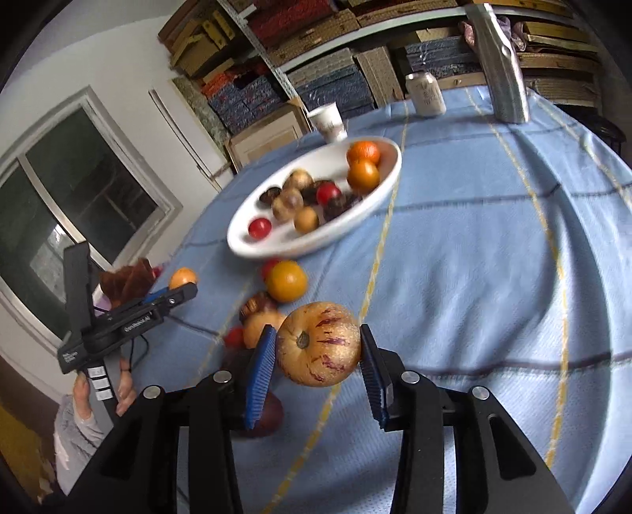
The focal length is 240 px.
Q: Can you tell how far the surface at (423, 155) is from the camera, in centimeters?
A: 28.9 centimeters
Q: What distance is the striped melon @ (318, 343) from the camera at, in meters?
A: 0.105 meters
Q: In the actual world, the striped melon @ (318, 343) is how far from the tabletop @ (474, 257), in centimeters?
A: 14.0 centimeters
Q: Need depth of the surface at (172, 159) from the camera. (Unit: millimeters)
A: 1224 millimeters
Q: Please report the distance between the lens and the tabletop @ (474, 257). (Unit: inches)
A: 6.3 inches
